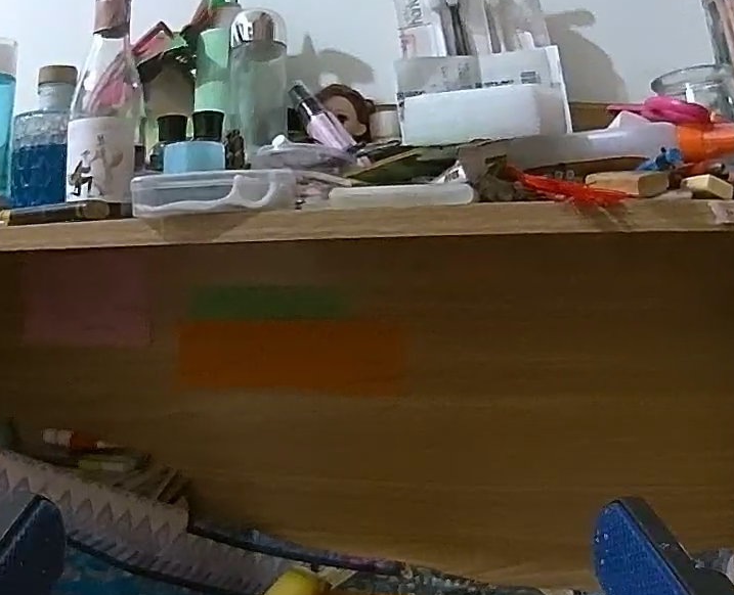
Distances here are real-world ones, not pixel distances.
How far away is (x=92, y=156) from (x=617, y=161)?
308mm

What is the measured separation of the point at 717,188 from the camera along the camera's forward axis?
0.278m

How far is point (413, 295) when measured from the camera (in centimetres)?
51.9

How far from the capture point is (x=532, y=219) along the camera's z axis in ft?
0.941

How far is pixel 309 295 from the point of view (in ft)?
1.752

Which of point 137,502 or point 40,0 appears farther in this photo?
point 40,0

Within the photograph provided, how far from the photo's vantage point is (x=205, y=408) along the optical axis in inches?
22.00

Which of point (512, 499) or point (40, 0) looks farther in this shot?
point (40, 0)

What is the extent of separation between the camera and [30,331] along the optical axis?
1.919 ft

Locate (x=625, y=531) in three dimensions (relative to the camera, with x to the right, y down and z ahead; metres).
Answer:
(0.045, 0.039, 0.096)

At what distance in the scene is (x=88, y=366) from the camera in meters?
0.576

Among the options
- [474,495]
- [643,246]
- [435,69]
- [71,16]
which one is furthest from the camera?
[71,16]

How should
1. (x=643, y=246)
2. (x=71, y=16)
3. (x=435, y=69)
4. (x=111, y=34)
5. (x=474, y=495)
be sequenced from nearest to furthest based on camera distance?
(x=111, y=34), (x=435, y=69), (x=643, y=246), (x=474, y=495), (x=71, y=16)

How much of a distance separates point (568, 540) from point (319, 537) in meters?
0.226

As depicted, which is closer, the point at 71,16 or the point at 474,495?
the point at 474,495

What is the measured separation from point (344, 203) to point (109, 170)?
0.158m

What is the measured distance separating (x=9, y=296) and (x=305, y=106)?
1.268 feet

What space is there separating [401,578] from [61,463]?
33.8 cm

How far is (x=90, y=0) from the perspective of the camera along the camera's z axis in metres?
0.562

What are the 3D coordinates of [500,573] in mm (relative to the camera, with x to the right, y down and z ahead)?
(123, 246, 522)

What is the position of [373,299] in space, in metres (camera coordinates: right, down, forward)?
(0.005, 0.001, 0.525)

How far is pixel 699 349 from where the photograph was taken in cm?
47.9

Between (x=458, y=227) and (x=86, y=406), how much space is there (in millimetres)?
454
